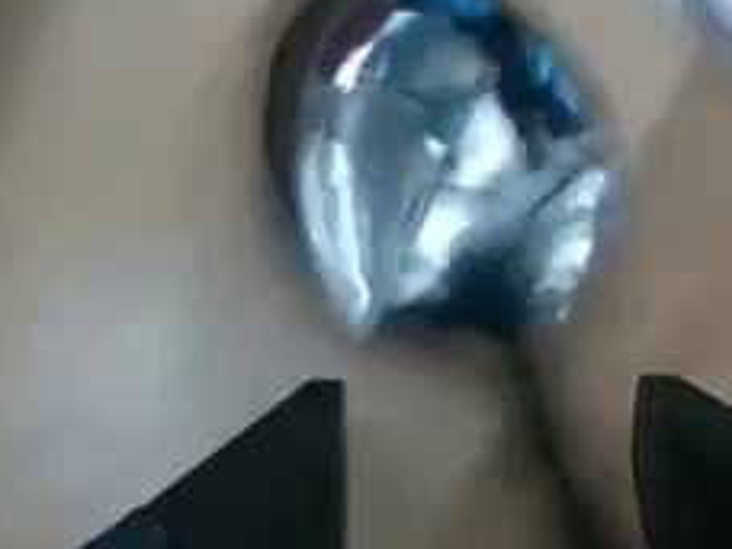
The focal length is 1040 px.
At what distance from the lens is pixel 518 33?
12.7cm

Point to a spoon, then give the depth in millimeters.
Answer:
(431, 184), 121 millimeters

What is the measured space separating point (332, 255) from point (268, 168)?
17 mm

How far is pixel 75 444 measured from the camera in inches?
5.01

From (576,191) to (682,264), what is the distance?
1.8cm

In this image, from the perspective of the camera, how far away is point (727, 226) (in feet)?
0.424

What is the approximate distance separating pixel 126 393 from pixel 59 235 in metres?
0.023

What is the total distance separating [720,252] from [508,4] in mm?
41

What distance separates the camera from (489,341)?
120 mm

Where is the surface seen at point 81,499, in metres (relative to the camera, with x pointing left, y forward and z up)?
(0.034, 0.126, -0.027)

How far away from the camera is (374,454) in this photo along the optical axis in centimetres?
12.5

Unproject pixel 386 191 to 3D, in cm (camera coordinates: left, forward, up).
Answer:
(-0.3, 12.1, 1.0)

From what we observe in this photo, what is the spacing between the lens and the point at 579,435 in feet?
0.406

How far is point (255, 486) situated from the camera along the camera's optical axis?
0.079m

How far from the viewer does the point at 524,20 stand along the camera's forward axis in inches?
5.05
